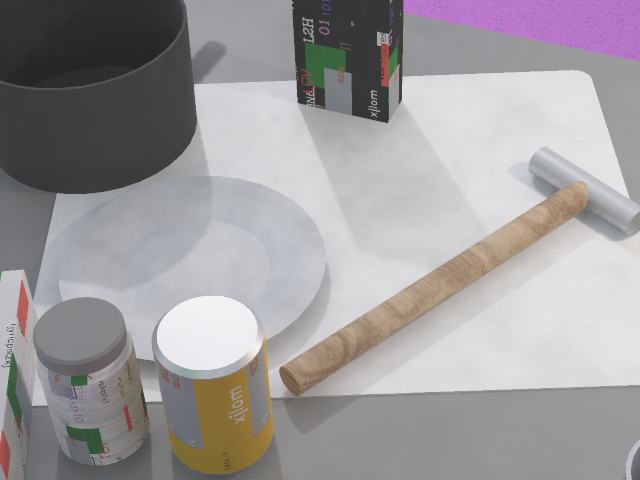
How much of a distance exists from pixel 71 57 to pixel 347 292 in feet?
1.357

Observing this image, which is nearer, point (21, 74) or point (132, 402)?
point (132, 402)

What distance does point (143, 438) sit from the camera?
84.2cm

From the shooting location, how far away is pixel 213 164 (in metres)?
1.077

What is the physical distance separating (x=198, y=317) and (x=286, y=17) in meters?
0.550

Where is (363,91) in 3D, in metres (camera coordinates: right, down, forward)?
(0.040, -0.137, 1.098)

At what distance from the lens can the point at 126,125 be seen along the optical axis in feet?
3.331

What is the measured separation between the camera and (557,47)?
3.927 feet

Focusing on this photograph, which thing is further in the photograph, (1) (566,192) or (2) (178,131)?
(2) (178,131)

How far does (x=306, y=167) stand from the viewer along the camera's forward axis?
1.069 meters

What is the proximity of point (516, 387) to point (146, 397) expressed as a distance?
0.274 m

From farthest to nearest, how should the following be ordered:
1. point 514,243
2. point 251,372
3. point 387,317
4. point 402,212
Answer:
point 402,212
point 514,243
point 387,317
point 251,372

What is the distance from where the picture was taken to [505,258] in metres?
0.958

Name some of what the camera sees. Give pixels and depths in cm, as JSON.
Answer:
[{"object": "jar", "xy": [91, 380], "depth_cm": 77.2}, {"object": "plate", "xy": [196, 253], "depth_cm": 98.6}]

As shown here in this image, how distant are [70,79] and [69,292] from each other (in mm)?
309

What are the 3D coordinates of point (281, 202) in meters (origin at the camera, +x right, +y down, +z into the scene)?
(-0.033, -0.032, 1.015)

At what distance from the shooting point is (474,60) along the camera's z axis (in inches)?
46.66

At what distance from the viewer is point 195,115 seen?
111.2 centimetres
